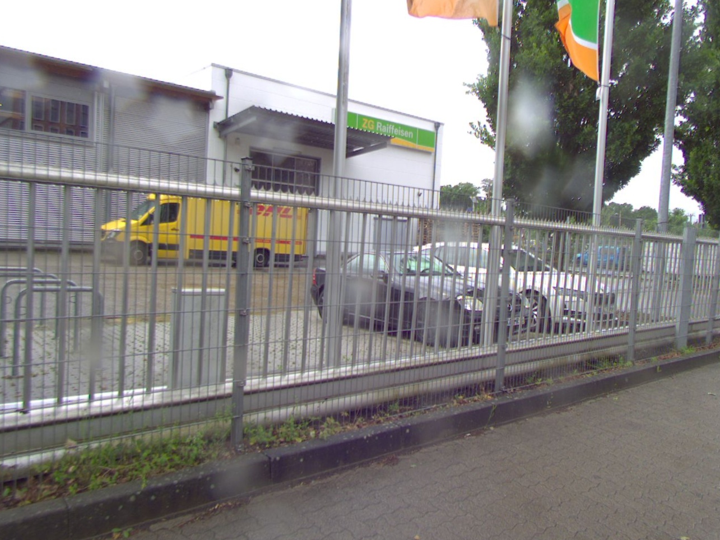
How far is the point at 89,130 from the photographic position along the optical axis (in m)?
21.5

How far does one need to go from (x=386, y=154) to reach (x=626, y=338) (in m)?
25.4

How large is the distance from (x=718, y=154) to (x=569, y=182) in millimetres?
12467

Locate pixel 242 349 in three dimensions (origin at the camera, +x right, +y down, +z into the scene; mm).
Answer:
(-1412, 921, 6723)

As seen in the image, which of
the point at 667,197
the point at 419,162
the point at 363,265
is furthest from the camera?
the point at 419,162

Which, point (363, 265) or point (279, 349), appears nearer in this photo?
point (363, 265)

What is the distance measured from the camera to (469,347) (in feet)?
21.7

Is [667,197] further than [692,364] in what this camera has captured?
Yes

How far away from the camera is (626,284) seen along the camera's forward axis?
6521 mm

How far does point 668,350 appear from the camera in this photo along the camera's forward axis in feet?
24.1

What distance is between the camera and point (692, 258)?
7.37 m

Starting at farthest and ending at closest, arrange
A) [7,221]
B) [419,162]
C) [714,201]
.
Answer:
[419,162], [714,201], [7,221]

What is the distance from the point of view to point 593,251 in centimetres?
604

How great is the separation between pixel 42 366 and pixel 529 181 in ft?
31.6

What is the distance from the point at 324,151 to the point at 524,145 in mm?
17916

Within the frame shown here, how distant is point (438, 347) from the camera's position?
7.21 meters

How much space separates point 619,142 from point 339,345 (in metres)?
6.80

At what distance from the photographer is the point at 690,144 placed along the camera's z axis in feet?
69.0

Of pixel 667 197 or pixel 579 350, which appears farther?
pixel 667 197

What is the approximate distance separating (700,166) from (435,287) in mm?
20435

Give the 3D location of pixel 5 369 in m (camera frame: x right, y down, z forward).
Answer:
(-3.32, 0.90, 5.31)

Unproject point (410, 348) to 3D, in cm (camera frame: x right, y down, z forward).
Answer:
(66, 98, 718)

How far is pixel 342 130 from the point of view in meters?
4.16
